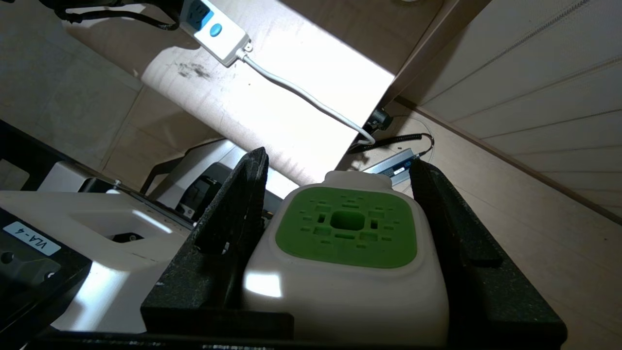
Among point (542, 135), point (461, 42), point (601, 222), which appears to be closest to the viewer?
point (461, 42)

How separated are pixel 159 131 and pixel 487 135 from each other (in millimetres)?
1145

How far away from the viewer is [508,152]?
1.051 meters

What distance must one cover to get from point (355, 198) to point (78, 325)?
256 millimetres

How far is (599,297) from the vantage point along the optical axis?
3.633 feet

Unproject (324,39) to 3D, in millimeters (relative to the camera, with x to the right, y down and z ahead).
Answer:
(19, -195, 450)

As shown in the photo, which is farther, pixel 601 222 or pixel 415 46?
pixel 601 222

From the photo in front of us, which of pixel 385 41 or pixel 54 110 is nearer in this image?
pixel 385 41

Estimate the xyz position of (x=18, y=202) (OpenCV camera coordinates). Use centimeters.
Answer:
(-24.7, 2.3, 26.3)

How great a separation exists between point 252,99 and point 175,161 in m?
0.609

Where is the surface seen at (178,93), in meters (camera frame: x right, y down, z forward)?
(-0.195, -0.120, 0.459)

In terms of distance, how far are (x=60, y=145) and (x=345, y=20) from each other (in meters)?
1.249

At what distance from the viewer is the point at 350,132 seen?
0.451 metres

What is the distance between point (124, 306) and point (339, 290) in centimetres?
26.5

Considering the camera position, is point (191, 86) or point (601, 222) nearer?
point (191, 86)

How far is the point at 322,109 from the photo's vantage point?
0.451m

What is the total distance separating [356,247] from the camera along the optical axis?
0.265 feet

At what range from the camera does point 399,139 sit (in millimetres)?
1166

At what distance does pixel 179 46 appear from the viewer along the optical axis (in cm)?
45.4

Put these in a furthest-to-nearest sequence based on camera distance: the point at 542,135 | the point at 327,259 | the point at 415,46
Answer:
the point at 542,135 → the point at 415,46 → the point at 327,259

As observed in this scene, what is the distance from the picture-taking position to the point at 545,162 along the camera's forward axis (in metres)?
0.967

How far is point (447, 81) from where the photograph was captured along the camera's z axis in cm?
83.9

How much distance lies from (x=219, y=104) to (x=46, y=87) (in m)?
1.168
